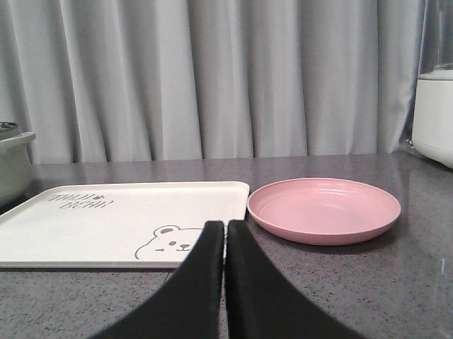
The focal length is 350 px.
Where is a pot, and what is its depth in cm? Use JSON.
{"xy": [15, 162], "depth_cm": 60.7}
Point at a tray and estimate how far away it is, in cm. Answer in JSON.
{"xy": [110, 225], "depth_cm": 51.1}
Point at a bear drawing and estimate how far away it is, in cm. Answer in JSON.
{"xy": [172, 241], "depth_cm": 44.9}
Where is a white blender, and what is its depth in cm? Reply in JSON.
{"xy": [433, 112], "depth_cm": 65.8}
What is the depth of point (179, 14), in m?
0.78
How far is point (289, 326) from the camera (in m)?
0.06
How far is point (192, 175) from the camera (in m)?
0.74
